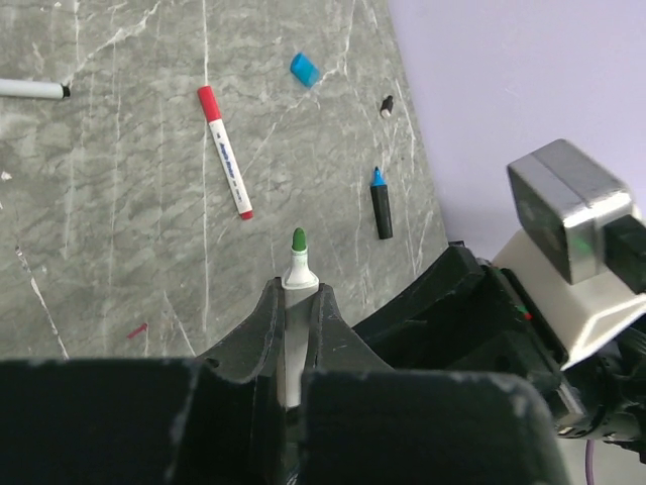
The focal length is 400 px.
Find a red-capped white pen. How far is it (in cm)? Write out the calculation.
Position in the image: (205, 93)
Endpoints: (203, 87), (247, 218)
Span in the image = √((247 - 203)² + (218 - 87)²) = 138 px
Real span ≈ 12.2 cm
Distance from the camera = focal length × real span / span in the image = 400 × 12.2 / 138 = 35.4 cm
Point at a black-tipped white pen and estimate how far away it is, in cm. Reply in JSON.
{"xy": [16, 85], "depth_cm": 24.5}
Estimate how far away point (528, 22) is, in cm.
58.1
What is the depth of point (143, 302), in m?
0.296
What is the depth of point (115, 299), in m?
0.281
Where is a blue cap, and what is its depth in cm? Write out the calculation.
Position in the image: (301, 68)
Endpoints: (294, 60), (315, 81)
Span in the image = √((315 - 294)² + (81 - 60)²) = 30 px
Real span ≈ 3.4 cm
Distance from the camera = focal length × real span / span in the image = 400 × 3.4 / 30 = 45.3 cm
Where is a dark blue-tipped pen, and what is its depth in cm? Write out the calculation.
Position in the image: (378, 187)
Endpoints: (376, 167), (385, 239)
Span in the image = √((385 - 376)² + (239 - 167)²) = 73 px
Real span ≈ 9.9 cm
Distance from the camera = focal length × real span / span in the image = 400 × 9.9 / 73 = 54.2 cm
